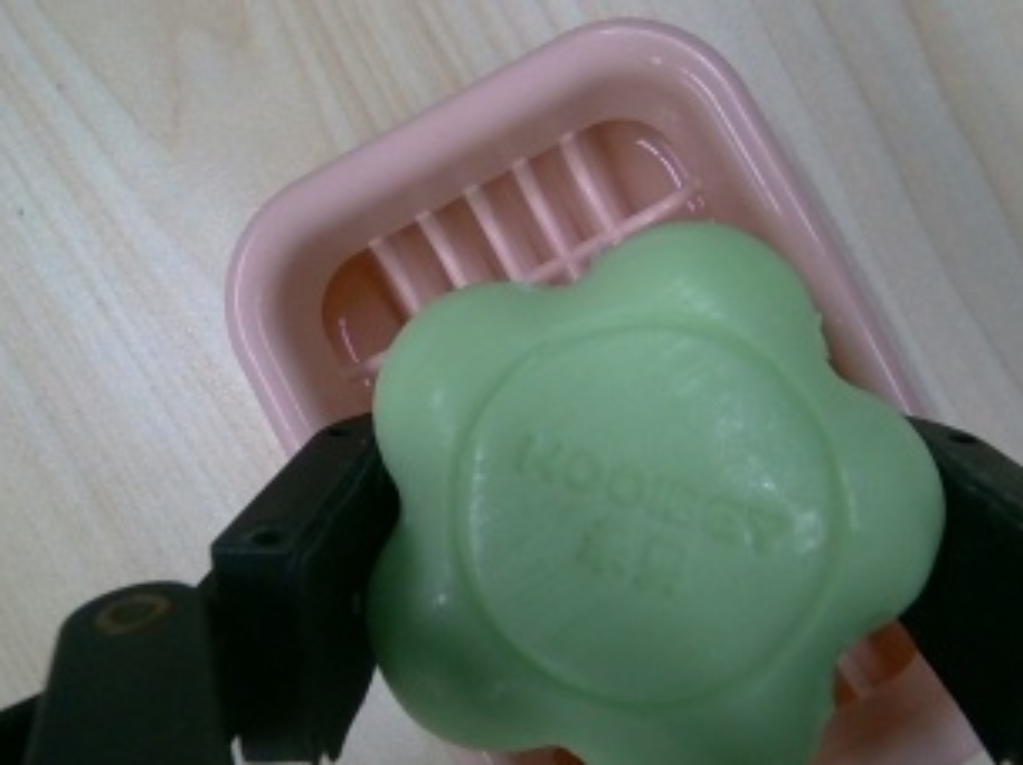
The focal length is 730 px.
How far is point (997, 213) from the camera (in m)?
0.135
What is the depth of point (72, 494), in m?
0.141
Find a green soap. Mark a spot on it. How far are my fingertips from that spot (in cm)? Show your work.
Where the fingertips would meet: pixel (623, 444), depth ≈ 11.2 cm
Green soap: pixel (669, 531), depth ≈ 7.0 cm
Forward = object depth - fingertip depth = 7.0 - 11.2 = -4.2 cm
Right of the fingertips ≈ 0.1 cm
Down from the fingertips ≈ 0.6 cm
Straight-line distance = √(forward² + right² + down²) = √((-4.2)² + 0.1² + 0.6²) = 4.2 cm
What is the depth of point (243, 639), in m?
0.066
